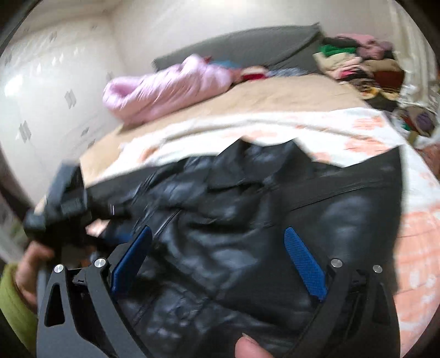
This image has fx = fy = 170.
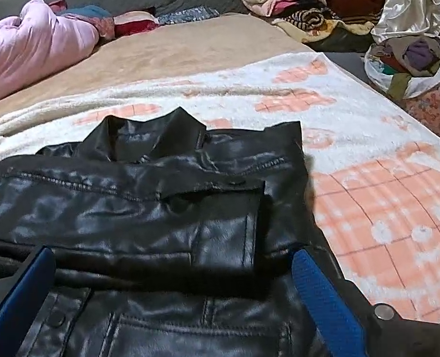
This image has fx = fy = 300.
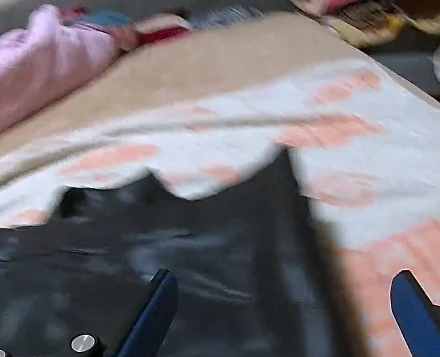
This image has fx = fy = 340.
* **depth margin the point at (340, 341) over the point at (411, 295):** 3.1 in
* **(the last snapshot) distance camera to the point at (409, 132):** 14.5 in
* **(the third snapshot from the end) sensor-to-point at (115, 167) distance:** 20.6 in
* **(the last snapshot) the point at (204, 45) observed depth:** 47.0 in
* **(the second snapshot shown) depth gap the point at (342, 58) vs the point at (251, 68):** 28.1 in
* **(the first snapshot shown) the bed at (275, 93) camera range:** 31.2 in
